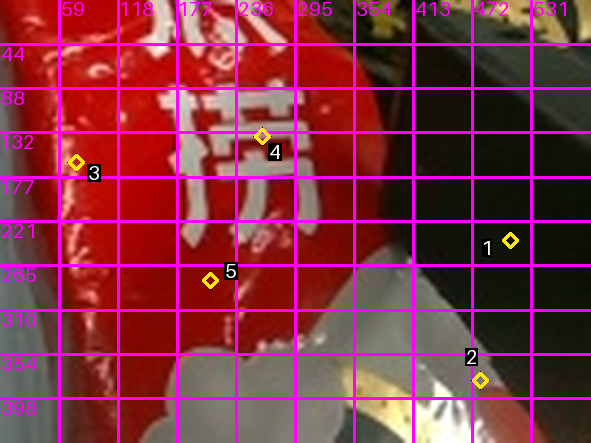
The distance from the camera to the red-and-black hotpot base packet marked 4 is 4.1 inches.
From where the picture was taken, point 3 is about 3.7 inches away.
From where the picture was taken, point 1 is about 3.4 inches away.
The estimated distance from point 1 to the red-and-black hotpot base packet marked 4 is 1.1 inches.
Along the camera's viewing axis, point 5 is 3.7 inches out.
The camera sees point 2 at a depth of 4.3 inches.
